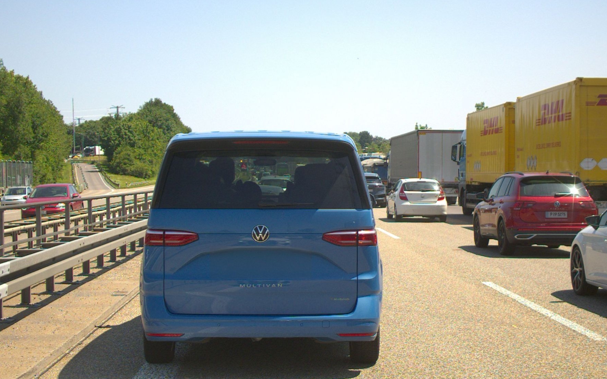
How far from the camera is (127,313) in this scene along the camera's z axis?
1291 centimetres

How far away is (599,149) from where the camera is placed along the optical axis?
29.7m

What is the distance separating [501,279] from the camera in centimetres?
1747

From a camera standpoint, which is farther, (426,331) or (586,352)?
(426,331)

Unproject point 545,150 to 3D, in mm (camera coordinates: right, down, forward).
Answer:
(7031, -1115, 34146)

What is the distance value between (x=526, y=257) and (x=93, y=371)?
14.0 metres

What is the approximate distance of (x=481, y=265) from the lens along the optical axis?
66.5ft

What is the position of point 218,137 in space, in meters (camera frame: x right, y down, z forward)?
(-0.65, -0.40, 9.03)

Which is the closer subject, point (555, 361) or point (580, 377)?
point (580, 377)

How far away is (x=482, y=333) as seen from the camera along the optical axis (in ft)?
37.8

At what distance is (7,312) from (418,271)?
859cm

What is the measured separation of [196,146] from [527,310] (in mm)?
6010

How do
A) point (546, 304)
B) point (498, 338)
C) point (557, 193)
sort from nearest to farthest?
1. point (498, 338)
2. point (546, 304)
3. point (557, 193)

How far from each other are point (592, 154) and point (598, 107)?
1180 millimetres

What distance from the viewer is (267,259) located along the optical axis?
28.9ft

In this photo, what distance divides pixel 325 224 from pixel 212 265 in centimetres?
90

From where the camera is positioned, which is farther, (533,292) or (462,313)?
(533,292)

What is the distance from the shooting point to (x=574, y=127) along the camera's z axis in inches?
1218

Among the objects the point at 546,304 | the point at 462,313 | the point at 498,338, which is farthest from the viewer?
the point at 546,304

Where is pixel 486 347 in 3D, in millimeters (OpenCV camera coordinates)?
(1646, 1414, 10597)

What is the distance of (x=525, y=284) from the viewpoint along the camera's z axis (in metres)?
16.8

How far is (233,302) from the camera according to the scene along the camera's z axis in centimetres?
874

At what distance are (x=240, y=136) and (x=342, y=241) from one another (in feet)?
4.02
